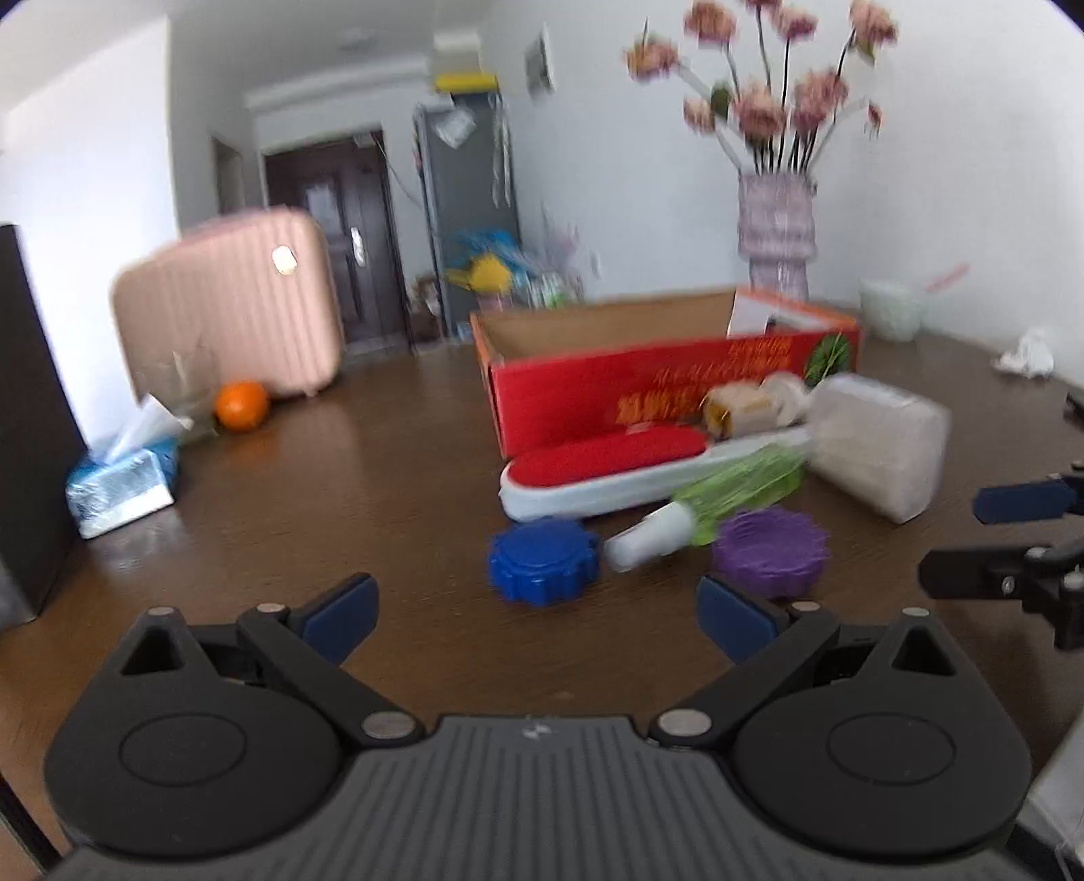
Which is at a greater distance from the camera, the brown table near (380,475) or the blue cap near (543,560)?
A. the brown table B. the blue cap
A
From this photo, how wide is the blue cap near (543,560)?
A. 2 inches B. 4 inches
A
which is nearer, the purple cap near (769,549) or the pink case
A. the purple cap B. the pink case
A
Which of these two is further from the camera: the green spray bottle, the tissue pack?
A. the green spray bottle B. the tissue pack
B
